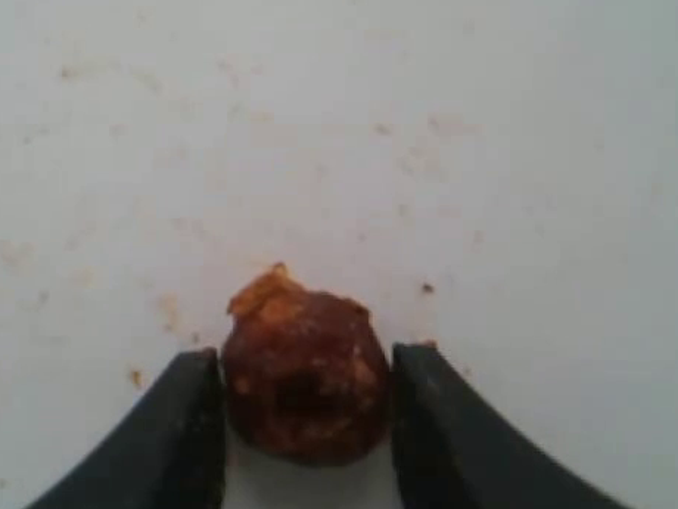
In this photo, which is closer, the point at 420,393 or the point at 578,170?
the point at 420,393

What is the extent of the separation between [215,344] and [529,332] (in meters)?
0.055

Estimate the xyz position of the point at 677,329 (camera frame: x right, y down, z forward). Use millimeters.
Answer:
(59, 13, 133)

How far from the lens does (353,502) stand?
5.20 inches

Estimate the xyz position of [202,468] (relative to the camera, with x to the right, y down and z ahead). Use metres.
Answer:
(-0.019, 0.029, 0.102)

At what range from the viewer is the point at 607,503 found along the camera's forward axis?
0.247 ft

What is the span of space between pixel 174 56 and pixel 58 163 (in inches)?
1.02

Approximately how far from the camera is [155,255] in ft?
0.397

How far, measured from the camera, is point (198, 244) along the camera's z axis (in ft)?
0.399

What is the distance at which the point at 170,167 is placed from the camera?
0.390 feet

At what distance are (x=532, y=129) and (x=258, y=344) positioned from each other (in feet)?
0.193

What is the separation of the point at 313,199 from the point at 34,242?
0.047 metres

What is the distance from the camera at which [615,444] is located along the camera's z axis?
0.444 feet

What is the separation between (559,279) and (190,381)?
6.6 cm

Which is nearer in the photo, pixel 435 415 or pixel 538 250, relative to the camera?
pixel 435 415

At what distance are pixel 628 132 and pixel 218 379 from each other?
80 millimetres

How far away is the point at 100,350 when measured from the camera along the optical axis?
0.122 m

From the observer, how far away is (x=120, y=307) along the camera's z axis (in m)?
0.122

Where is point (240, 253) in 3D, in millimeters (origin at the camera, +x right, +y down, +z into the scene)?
(-17, 0, 123)

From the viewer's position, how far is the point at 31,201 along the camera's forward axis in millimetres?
117

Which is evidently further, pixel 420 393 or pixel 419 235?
pixel 419 235
